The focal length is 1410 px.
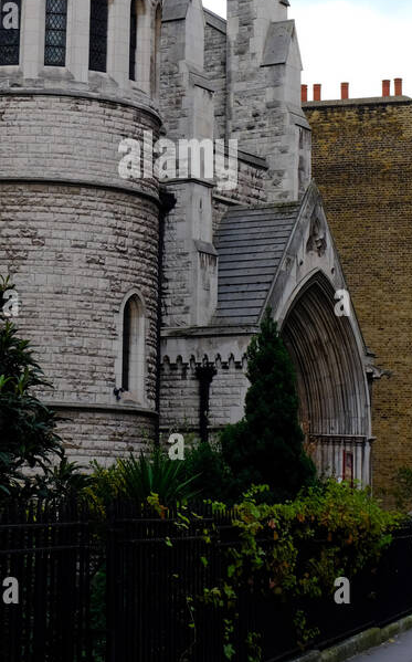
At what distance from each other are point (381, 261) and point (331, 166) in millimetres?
3238

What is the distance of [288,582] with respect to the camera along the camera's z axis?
44.5 feet

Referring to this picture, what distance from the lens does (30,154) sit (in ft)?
75.3

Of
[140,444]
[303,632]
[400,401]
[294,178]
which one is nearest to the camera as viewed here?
[303,632]

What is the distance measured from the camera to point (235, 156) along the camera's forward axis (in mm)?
29113

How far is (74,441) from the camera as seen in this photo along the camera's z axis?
22.8 metres

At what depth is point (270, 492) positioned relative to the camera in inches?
610

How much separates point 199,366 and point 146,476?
43.5ft

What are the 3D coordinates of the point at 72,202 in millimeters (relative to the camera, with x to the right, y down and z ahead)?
(-2201, -2108, 23052)

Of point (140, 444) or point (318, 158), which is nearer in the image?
point (140, 444)

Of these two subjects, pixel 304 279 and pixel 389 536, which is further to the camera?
pixel 304 279

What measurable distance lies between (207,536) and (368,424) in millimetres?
19695

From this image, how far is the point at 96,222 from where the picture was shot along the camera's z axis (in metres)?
23.2

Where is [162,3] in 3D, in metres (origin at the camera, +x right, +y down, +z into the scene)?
(-0.84, -6.42, 27.25)

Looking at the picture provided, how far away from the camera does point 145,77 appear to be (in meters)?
24.4

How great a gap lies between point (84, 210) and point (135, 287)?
1700mm

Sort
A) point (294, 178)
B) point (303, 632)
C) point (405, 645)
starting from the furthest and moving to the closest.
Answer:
1. point (294, 178)
2. point (405, 645)
3. point (303, 632)

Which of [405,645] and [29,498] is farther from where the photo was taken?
[405,645]

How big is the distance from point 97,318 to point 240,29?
10869mm

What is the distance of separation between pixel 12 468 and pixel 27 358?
1404 mm

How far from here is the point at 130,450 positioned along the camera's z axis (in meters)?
23.3

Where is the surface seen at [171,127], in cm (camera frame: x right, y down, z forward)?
(-66, -393, 2701)

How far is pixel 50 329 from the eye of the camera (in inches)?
891
